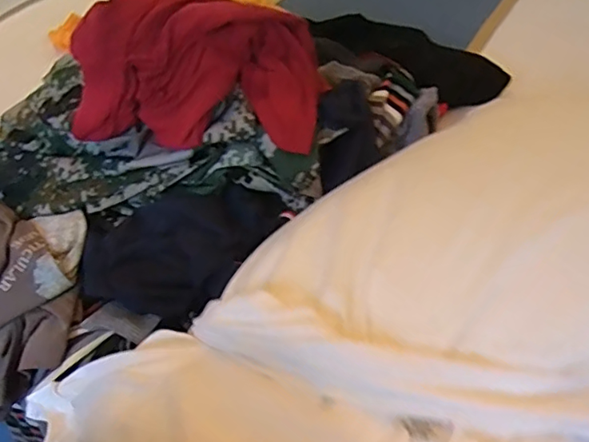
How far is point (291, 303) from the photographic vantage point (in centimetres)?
35.5

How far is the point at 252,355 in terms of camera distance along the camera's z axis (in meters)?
0.346

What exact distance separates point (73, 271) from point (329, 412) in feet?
1.214

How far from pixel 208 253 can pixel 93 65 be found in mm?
249

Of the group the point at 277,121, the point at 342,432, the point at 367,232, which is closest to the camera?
the point at 342,432

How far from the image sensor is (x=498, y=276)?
0.352 meters

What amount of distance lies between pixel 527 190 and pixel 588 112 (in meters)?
0.308

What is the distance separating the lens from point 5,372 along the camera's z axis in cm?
52.5

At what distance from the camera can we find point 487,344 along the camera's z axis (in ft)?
1.058

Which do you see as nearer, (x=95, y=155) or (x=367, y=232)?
(x=367, y=232)

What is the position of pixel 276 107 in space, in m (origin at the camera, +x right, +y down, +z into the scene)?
(-0.021, -0.122, 0.589)

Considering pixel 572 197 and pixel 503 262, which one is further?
pixel 572 197

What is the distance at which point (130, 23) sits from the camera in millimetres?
577

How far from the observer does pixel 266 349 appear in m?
0.341

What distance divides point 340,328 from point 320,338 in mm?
15

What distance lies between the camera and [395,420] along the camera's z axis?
0.297 metres

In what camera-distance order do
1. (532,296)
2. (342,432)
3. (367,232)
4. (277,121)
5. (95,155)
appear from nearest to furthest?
(342,432), (532,296), (367,232), (277,121), (95,155)

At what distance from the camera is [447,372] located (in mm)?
312

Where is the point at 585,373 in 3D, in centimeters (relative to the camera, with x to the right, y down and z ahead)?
(17.2, 9.1, 32.0)

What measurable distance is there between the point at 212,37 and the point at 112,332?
1.084ft

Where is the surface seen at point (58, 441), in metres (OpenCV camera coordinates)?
(-0.211, 0.197, 0.454)

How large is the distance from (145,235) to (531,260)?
383mm

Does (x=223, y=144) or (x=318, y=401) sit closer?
(x=318, y=401)
